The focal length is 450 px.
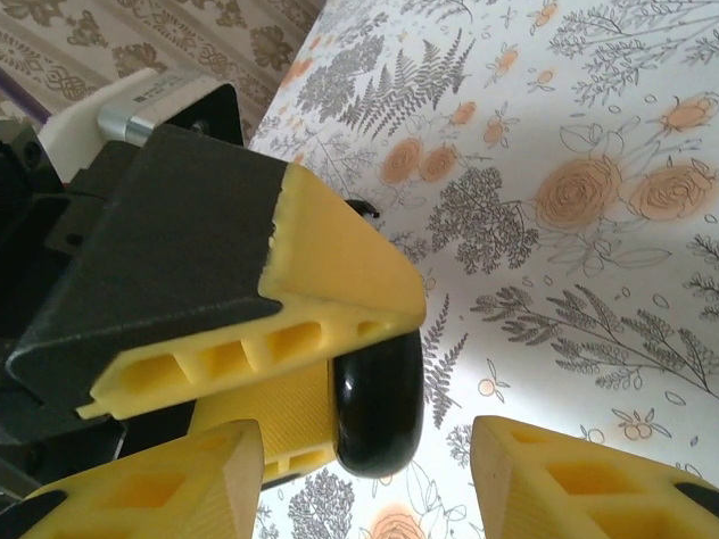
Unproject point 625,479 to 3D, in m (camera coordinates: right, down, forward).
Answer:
(0.040, 0.031, 0.065)

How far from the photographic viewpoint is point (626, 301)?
0.179 meters

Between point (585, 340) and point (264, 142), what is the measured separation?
0.493 metres

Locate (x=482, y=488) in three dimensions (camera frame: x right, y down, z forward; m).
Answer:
(0.024, 0.043, 0.086)

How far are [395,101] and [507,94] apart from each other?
12.1cm

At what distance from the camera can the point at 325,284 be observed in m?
0.074

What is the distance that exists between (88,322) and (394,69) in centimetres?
39.6

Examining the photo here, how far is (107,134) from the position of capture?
5.21 inches

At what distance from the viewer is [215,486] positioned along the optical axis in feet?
0.221

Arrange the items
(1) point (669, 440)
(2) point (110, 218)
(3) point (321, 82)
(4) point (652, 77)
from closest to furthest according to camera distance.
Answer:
(2) point (110, 218) → (1) point (669, 440) → (4) point (652, 77) → (3) point (321, 82)

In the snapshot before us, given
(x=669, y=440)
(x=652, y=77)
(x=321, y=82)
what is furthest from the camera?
(x=321, y=82)

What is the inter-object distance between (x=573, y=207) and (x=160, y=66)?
2.007 ft

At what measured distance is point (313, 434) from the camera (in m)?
0.122

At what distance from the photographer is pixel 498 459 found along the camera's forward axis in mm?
76

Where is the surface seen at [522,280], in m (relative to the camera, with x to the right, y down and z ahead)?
(0.081, 0.005, 0.219)

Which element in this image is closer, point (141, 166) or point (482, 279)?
point (141, 166)

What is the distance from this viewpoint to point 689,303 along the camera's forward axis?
16.3 cm

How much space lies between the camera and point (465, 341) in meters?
0.229

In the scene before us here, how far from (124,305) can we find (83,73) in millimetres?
655

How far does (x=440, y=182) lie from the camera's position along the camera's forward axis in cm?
29.3

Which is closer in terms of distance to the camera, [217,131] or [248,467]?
[248,467]
